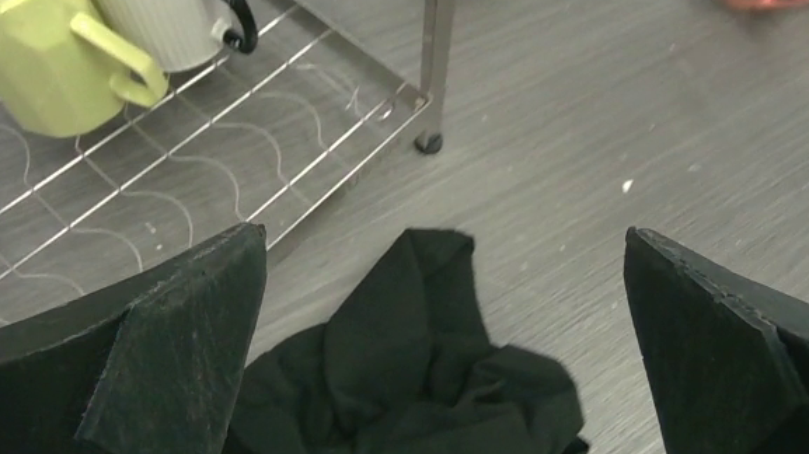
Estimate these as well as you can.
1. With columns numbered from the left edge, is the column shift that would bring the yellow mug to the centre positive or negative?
positive
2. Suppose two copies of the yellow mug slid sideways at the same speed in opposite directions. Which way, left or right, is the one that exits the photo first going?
left
